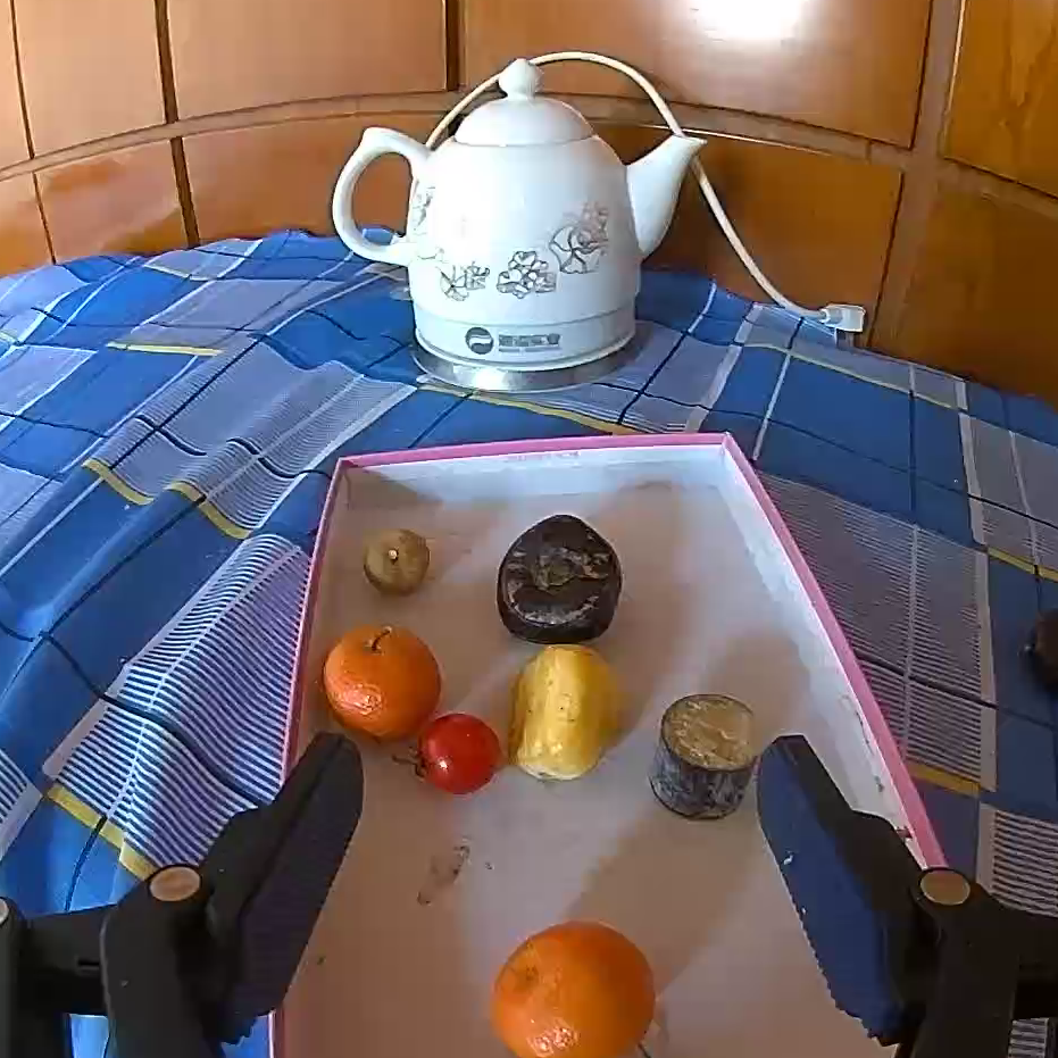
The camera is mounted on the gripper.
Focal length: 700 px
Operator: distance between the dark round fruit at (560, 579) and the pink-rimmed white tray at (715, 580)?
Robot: 7.5 centimetres.
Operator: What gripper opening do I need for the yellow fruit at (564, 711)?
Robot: 3.5 centimetres.
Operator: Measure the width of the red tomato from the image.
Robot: 2.7 centimetres.
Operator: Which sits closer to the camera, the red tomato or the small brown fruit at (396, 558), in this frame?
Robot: The red tomato.
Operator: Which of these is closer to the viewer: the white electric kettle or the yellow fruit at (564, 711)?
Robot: The yellow fruit.
